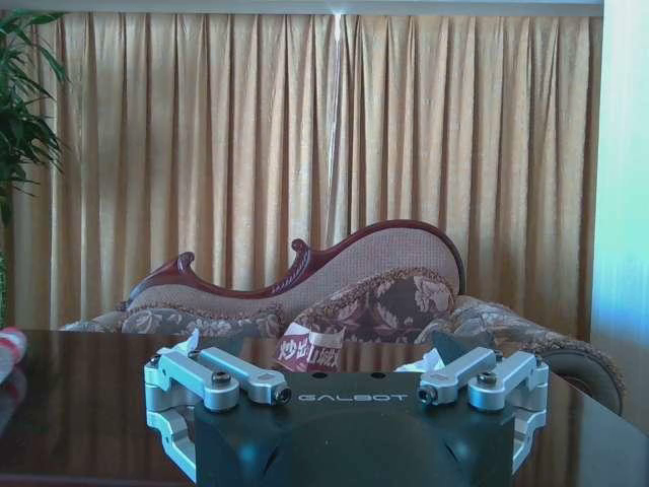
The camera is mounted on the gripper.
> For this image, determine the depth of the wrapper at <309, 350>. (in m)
Approx. 0.568 m.
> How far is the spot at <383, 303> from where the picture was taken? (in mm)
Approx. 1668 mm.
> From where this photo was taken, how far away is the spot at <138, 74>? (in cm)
Approx. 248.3 cm.
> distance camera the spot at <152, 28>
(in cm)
Approx. 246.9 cm.
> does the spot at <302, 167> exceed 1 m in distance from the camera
Yep.
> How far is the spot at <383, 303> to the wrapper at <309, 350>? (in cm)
Approx. 113.9 cm.
